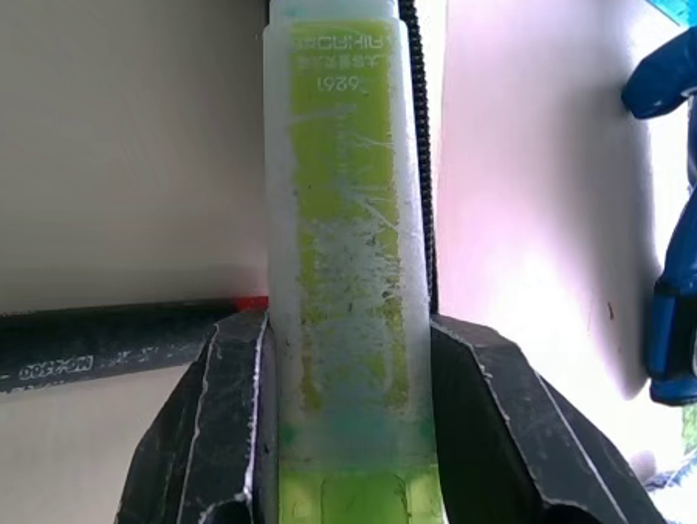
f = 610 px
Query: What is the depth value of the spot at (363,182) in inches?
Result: About 3.6 in
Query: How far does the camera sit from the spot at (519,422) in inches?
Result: About 2.7 in
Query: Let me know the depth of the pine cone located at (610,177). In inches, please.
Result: I can't tell, because I don't see any pine cone.
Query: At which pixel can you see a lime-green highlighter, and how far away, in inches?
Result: (344,203), 3.6 in
